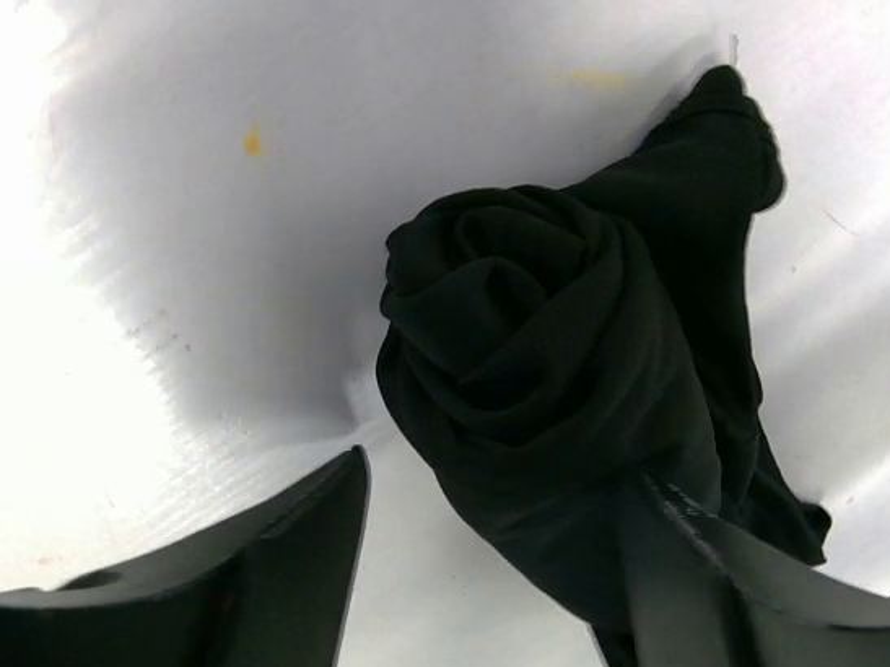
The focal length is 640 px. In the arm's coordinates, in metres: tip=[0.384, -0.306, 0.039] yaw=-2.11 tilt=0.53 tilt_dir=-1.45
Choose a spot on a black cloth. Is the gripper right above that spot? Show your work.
Black cloth: pixel (565, 350)
Spot straight below the gripper: (492, 470)
Offset right in the image ≈ 0.010 m
Offset up in the image ≈ 0.038 m
Image right, in the arm's axes = (cos(yaw), sin(yaw)) = (cos(-2.11), sin(-2.11)) = (-0.513, -0.858)
Image up, in the arm's axes = (-sin(yaw), cos(yaw)) = (0.858, -0.513)
Move = offset right × image right + offset up × image up = 0.010 × (-0.513, -0.858) + 0.038 × (0.858, -0.513) = (0.027, -0.028) m
Target = tip + move = (0.384, -0.306) + (0.027, -0.028) = (0.411, -0.334) m
Distance to move = √(0.027² + (-0.028)²) = 0.039 m
Lined up (within 0.02 m)? 0.039 ≥ 0.02, so no
